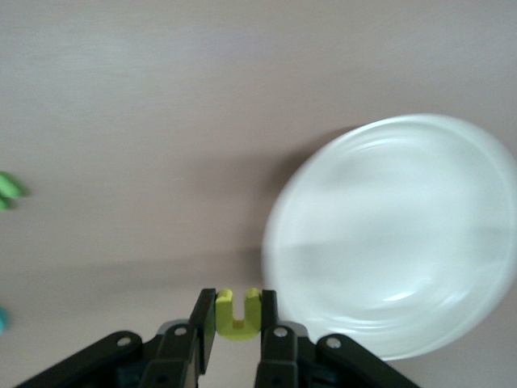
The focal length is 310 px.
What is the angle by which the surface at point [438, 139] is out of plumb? 54°.
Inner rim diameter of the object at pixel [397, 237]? 18.5 centimetres.
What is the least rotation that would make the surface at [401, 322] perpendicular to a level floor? 71°.
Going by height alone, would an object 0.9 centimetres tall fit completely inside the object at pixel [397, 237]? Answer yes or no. Yes.
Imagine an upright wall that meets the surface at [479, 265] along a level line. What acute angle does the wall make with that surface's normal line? 31°.
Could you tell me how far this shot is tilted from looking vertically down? 15°.
